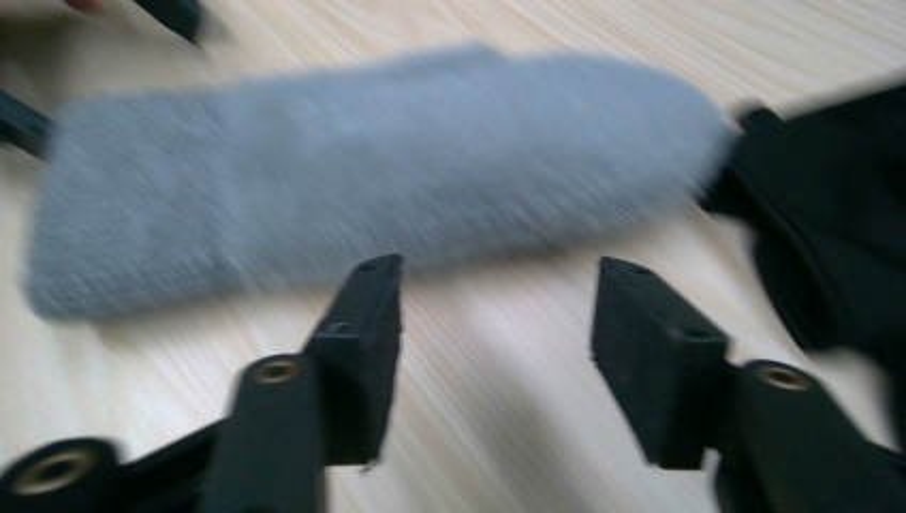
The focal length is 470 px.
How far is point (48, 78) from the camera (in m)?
0.216
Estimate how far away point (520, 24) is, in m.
0.224
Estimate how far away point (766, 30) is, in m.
0.217
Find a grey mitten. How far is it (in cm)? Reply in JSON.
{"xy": [364, 182], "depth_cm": 14.6}
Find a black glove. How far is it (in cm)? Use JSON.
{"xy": [834, 225], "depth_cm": 14.3}
